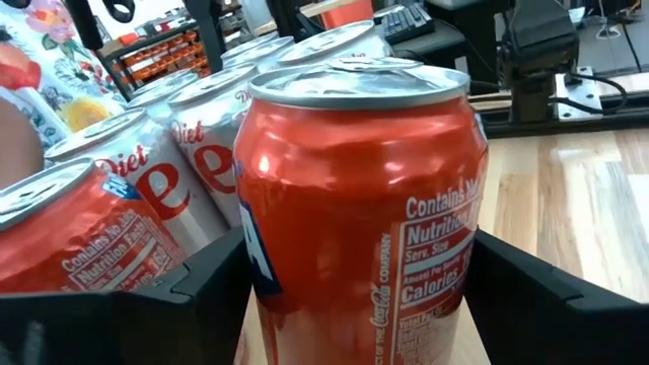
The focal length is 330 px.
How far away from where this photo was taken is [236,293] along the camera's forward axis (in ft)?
0.272

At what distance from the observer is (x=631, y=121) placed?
430 mm

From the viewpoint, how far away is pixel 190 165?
0.635ft

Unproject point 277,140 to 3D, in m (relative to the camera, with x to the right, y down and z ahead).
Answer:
(-0.011, -0.009, 0.070)

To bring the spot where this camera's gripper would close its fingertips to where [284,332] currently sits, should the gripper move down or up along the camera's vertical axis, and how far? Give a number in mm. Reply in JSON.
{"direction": "down", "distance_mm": 21}

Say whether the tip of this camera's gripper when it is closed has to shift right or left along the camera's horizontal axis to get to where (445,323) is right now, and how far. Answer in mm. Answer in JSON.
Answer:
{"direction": "right", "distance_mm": 21}

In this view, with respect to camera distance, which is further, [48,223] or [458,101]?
[48,223]

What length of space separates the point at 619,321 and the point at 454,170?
3.6cm

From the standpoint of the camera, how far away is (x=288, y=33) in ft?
1.778

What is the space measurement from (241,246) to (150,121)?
13.4 centimetres

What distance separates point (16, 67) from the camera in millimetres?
1480

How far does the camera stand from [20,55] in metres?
1.506

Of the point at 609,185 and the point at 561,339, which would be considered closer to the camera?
the point at 561,339

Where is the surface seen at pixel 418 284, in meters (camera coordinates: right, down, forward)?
(0.021, 0.023, 0.076)

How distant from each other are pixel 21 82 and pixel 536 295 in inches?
82.00

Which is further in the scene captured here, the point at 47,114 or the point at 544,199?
the point at 47,114

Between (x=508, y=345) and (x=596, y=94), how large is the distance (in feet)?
1.854

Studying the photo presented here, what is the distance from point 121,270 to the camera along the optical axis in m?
0.114

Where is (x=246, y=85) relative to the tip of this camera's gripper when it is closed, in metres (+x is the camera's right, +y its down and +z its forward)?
(-0.052, -0.069, 0.058)

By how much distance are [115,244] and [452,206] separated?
11.0 centimetres

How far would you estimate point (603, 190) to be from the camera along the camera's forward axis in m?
0.368

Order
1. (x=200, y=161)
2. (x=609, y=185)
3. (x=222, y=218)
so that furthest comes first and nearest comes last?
1. (x=609, y=185)
2. (x=222, y=218)
3. (x=200, y=161)

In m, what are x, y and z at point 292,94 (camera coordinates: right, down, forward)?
(-0.007, -0.018, 0.068)

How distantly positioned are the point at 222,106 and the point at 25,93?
192.8cm

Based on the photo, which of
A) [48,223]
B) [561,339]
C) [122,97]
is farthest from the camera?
[122,97]

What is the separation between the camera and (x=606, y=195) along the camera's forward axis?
0.362 m

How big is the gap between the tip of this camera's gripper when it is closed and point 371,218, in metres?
0.044
